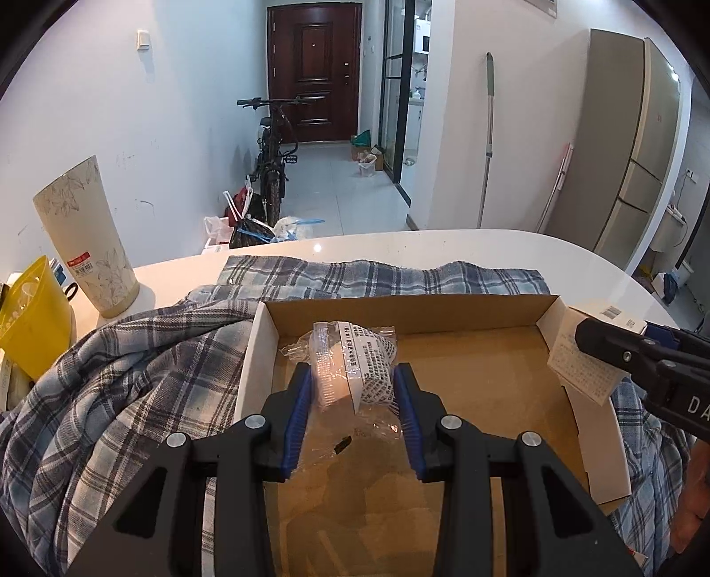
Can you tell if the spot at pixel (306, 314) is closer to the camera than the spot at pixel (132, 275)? yes
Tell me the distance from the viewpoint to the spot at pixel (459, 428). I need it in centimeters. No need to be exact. 7 cm
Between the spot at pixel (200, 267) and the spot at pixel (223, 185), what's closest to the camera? the spot at pixel (200, 267)
